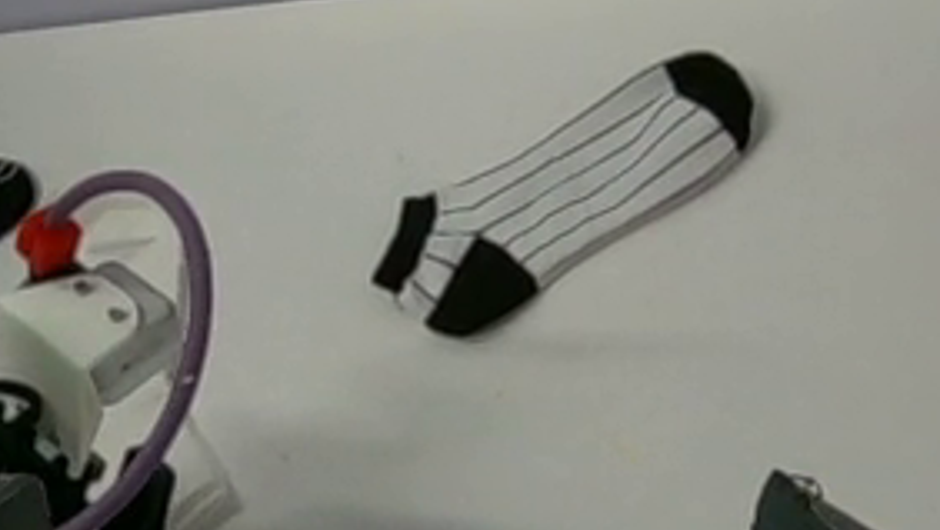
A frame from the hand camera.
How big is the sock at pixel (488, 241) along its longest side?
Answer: about 19.7 centimeters
